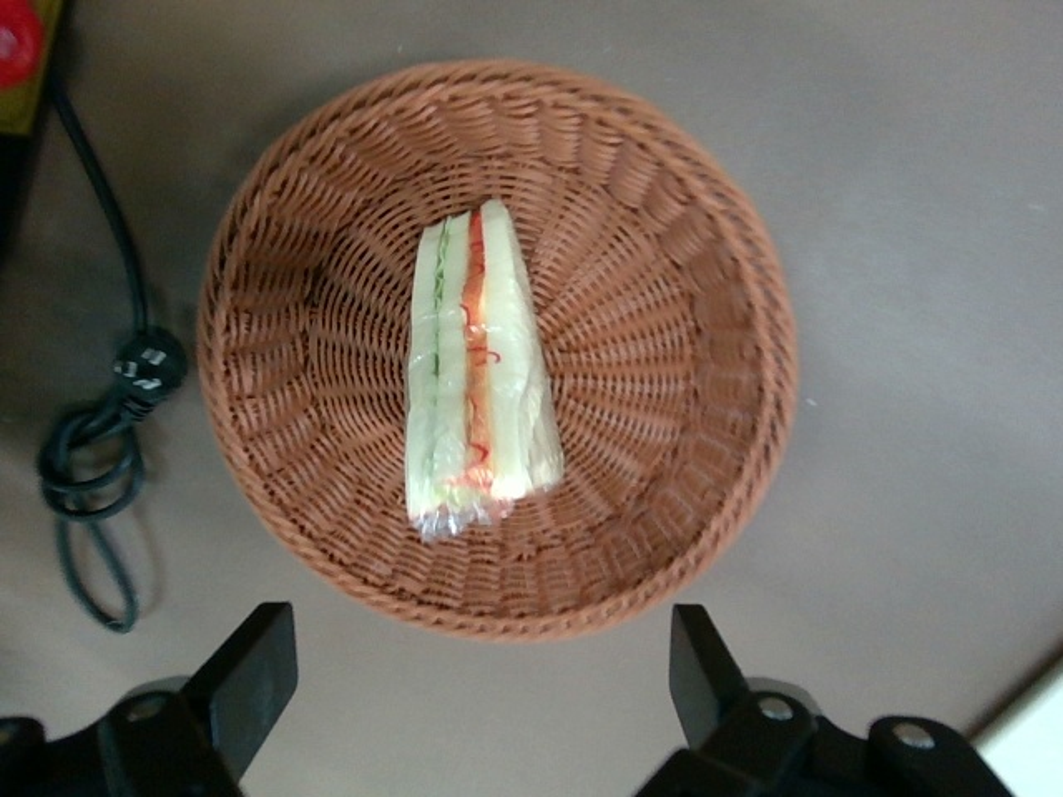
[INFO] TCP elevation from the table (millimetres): 214
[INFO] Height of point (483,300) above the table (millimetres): 71
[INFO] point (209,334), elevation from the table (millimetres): 51
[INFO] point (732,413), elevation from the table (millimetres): 38
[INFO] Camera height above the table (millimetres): 350
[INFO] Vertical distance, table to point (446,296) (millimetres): 63
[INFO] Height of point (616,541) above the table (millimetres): 25
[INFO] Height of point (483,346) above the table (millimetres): 86
